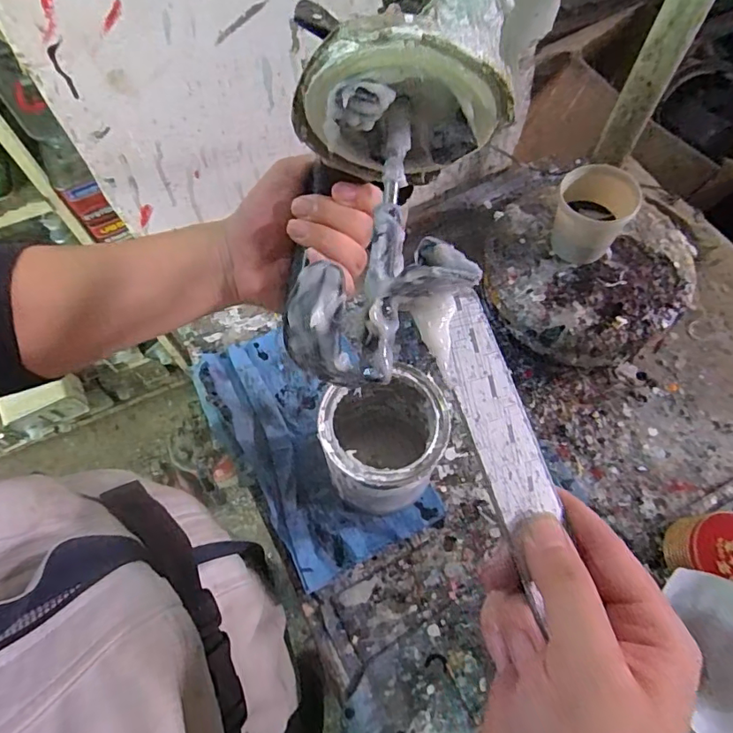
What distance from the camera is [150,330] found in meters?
0.376

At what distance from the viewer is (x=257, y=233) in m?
0.360

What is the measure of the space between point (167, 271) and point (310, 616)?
339mm

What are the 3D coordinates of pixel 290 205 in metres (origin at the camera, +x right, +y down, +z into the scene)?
(-0.053, -0.113, 0.352)

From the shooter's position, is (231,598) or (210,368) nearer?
(231,598)

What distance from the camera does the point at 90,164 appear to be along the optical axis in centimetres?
48.6

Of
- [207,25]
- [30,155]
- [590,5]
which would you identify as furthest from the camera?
[590,5]

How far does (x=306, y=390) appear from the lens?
1.947 feet

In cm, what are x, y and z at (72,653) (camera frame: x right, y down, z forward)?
(-14.1, 13.8, 24.2)

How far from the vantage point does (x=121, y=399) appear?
1471mm

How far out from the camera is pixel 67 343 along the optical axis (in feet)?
1.166

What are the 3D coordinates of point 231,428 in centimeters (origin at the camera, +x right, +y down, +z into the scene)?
(-14.8, 6.8, 55.4)

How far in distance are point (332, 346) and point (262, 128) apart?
38.1cm

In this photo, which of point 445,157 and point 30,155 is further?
point 30,155

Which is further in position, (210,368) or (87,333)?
(210,368)

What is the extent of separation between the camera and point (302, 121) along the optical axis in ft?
0.959

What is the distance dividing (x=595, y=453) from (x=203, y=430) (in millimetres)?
1061

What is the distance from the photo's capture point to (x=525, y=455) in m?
0.245

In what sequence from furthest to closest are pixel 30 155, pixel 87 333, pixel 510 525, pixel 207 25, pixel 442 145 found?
1. pixel 30 155
2. pixel 207 25
3. pixel 87 333
4. pixel 442 145
5. pixel 510 525

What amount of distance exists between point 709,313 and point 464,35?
1.738 feet

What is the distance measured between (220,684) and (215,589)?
0.211 ft

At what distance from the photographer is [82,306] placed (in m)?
0.354

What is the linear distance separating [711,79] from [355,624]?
3.593 ft
